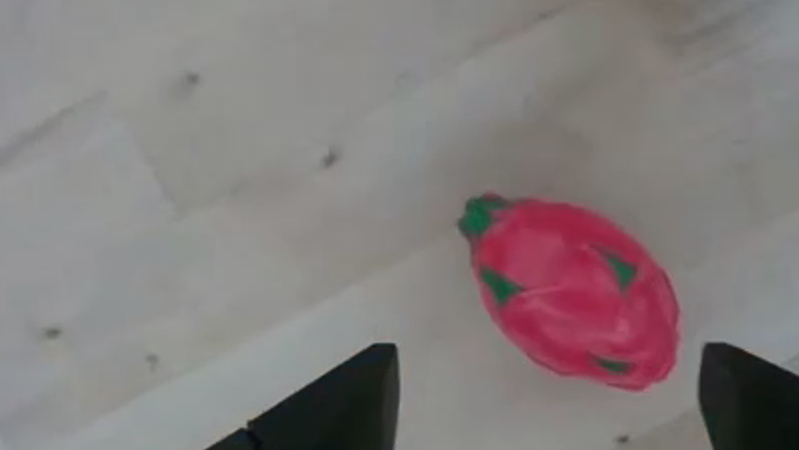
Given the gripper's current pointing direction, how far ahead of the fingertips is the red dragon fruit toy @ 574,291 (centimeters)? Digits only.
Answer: 7.0
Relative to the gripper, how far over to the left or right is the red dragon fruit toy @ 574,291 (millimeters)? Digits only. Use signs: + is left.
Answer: -11
